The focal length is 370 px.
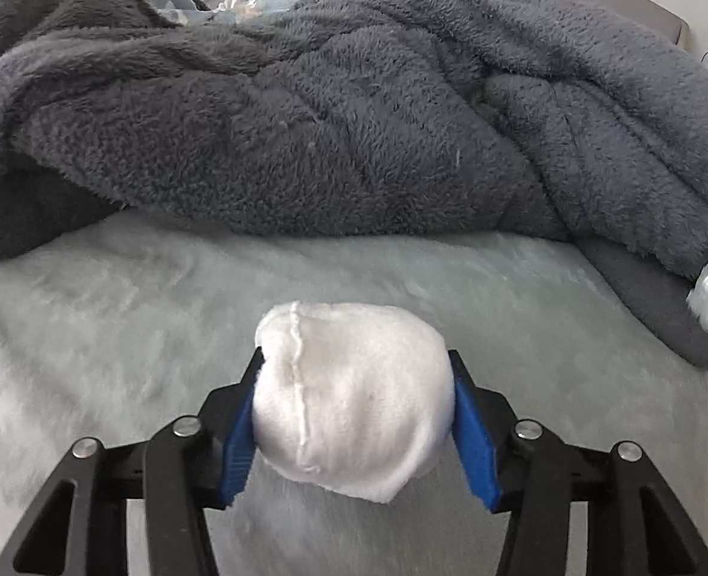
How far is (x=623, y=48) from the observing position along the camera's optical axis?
0.16 m

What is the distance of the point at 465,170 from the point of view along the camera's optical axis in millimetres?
217

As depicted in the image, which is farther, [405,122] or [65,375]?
[405,122]

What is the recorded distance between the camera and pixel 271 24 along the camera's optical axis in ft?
0.79

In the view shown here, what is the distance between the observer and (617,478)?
5.6 cm

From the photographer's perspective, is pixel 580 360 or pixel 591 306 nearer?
pixel 580 360

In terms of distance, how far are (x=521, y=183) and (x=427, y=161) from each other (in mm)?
80

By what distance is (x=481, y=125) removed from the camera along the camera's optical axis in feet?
0.75

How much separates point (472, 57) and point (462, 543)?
352 millimetres

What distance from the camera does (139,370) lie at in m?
0.13

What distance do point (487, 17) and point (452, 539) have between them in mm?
368

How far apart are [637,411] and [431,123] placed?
0.714ft

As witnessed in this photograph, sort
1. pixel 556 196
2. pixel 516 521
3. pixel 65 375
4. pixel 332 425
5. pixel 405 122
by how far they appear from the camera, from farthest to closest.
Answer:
pixel 556 196 → pixel 405 122 → pixel 65 375 → pixel 332 425 → pixel 516 521

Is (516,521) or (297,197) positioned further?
(297,197)

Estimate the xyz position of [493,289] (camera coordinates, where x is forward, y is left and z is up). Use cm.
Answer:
(21.4, -8.5, -0.2)

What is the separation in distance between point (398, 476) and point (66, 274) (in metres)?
0.19

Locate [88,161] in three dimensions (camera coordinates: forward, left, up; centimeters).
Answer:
(13.2, 12.5, 5.7)

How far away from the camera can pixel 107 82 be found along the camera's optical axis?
127 mm

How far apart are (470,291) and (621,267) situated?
143 millimetres

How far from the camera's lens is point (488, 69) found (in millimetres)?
273

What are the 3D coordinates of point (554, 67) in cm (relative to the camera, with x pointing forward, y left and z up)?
(21.7, -15.7, 16.8)

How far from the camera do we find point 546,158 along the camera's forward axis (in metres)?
0.24

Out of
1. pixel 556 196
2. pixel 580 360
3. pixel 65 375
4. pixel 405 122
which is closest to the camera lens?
pixel 65 375
